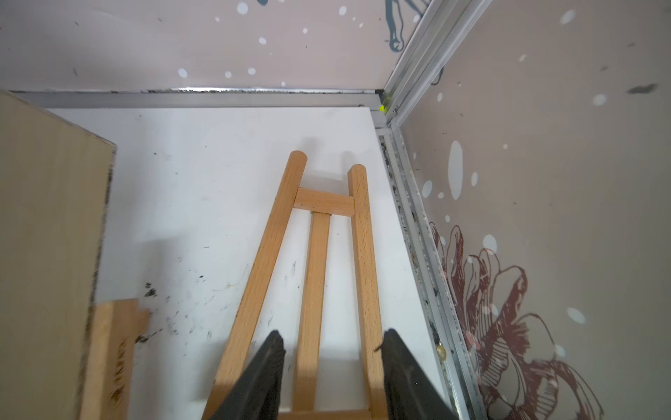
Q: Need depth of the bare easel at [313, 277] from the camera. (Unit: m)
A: Roughly 0.237 m.
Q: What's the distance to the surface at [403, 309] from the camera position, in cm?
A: Maybe 26.2 cm.
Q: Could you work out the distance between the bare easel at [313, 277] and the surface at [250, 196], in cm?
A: Somewhere around 10.8 cm.
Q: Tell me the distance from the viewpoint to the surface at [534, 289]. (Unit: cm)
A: It's about 21.1 cm away.
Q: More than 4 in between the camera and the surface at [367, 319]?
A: Yes
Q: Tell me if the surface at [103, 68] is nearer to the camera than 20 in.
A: Yes
